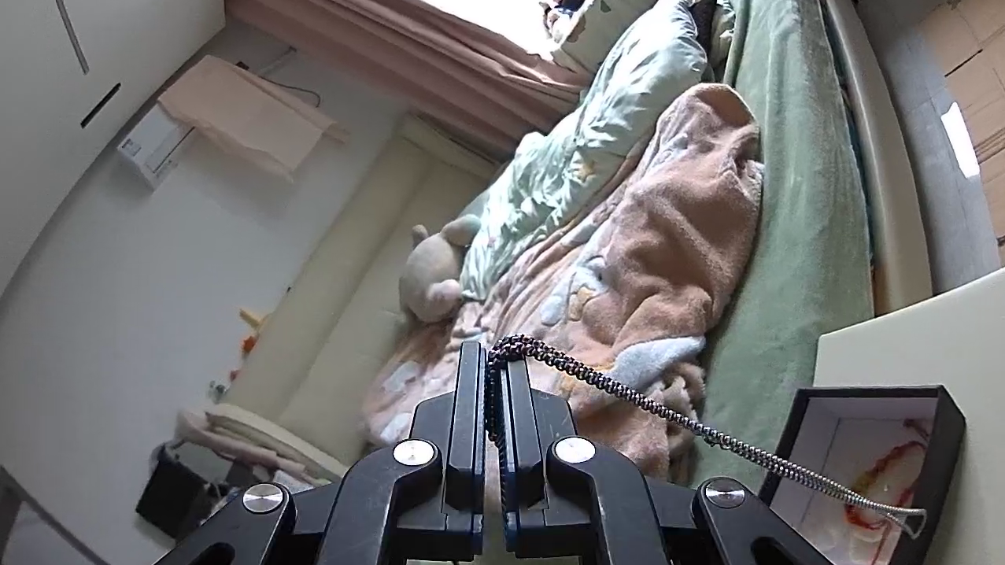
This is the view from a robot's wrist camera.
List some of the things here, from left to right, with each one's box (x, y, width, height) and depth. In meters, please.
pink fleece blanket: [364, 83, 399, 394], 0.512 m
gray plush toy: [399, 214, 81, 109], 1.623 m

